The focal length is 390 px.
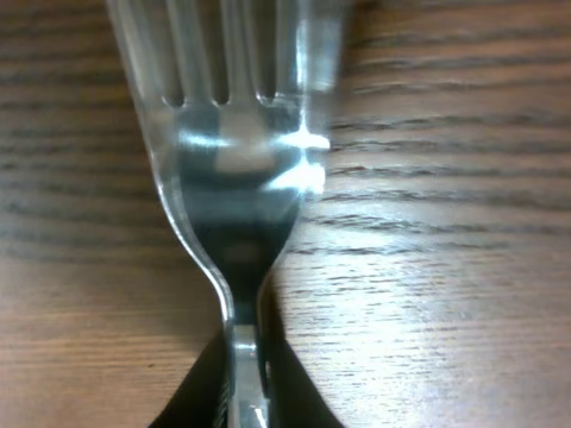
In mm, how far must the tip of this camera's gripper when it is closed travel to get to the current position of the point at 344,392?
33

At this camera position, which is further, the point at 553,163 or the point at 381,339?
the point at 381,339

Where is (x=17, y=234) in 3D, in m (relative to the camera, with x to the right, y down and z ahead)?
(-0.054, 0.004, 0.072)

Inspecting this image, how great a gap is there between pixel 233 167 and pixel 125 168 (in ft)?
0.063

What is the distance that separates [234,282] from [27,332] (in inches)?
2.14

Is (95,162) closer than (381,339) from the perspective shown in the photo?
Yes

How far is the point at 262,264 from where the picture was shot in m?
0.079

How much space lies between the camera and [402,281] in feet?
0.281

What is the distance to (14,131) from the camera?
6.0cm

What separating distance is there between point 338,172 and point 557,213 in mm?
43

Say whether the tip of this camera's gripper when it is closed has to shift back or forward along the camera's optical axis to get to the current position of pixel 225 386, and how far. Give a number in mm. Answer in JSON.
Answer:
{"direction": "back", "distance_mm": 20}

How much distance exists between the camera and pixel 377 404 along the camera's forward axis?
0.113 meters

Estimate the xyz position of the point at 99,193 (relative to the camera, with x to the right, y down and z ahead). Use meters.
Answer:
(-0.034, -0.004, 0.068)

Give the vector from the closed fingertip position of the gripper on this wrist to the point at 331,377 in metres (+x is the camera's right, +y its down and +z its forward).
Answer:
(0.022, 0.009, 0.010)

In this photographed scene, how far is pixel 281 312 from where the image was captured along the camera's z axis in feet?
0.292

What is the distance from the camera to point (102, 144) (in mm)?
63

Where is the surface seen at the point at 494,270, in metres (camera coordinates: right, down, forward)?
(0.044, 0.012, 0.086)

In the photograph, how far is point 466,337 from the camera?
0.098 metres

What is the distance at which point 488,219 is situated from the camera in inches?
3.06

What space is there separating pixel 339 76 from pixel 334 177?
0.058 feet

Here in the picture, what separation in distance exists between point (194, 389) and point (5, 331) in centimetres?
5.7

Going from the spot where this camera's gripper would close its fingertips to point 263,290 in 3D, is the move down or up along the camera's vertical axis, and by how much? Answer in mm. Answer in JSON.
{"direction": "up", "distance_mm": 18}

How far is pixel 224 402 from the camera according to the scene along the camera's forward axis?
0.243ft

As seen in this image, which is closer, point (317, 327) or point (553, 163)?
point (553, 163)

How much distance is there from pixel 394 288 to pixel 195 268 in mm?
43
